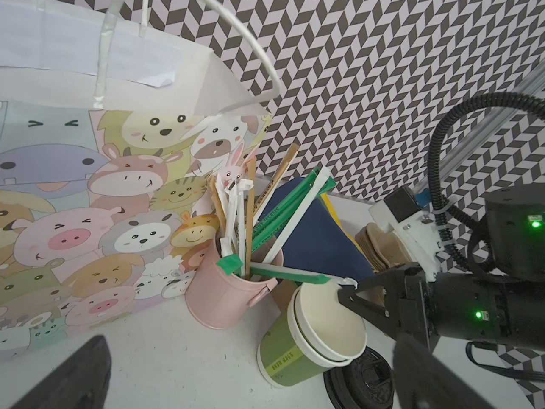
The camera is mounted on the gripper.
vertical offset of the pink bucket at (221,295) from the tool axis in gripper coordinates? 17.4 cm down
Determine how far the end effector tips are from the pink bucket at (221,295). 25.1 cm
